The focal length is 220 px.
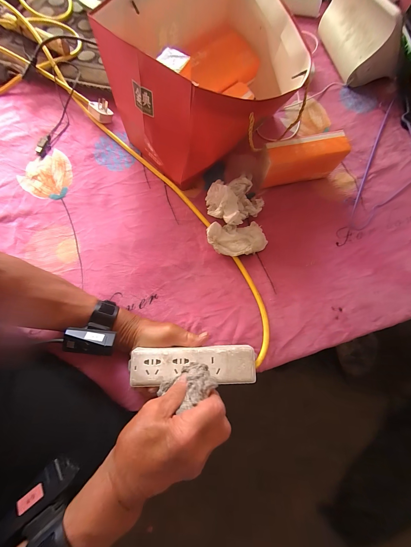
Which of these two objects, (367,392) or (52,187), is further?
(367,392)

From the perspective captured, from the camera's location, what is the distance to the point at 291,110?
53.4 centimetres

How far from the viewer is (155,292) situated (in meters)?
0.413

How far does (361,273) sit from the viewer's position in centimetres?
42.1

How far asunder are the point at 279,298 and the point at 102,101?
56.6 cm

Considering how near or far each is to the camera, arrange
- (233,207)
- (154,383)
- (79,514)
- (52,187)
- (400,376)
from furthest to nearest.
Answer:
(400,376), (52,187), (233,207), (154,383), (79,514)

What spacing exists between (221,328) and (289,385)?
0.779 m

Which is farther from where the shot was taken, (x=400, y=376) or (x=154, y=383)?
(x=400, y=376)

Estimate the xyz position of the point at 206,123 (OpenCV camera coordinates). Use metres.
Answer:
(0.002, -0.232, 0.344)

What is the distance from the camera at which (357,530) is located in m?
0.801

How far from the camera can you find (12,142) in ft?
1.605

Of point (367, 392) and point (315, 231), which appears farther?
point (367, 392)

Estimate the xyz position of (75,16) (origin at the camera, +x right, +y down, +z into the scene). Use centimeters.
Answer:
(-33.8, -67.0, 57.9)

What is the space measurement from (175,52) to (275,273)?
397 millimetres

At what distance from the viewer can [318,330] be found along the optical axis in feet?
1.289

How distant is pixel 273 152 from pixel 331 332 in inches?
13.38

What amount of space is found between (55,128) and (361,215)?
695mm

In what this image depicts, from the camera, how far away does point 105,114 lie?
49.7 cm

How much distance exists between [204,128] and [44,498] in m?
0.503

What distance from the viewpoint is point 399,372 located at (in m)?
0.884

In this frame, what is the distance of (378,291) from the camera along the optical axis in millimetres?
409

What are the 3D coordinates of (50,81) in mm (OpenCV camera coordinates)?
(-358, -445, 513)

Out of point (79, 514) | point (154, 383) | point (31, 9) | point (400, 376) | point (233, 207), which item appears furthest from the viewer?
point (400, 376)
